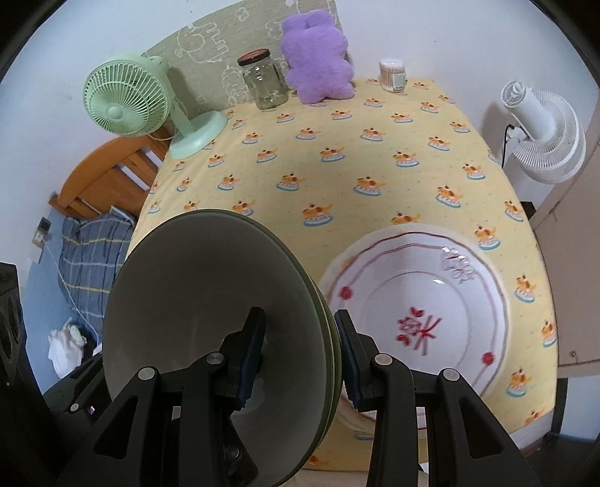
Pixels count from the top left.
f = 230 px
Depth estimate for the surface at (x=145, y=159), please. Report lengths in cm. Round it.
62 cm.
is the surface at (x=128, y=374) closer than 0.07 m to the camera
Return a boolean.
False
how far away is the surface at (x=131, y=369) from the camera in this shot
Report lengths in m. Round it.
0.10 m.
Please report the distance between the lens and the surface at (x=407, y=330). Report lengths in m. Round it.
0.19 m.
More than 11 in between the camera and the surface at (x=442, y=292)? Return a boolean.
False
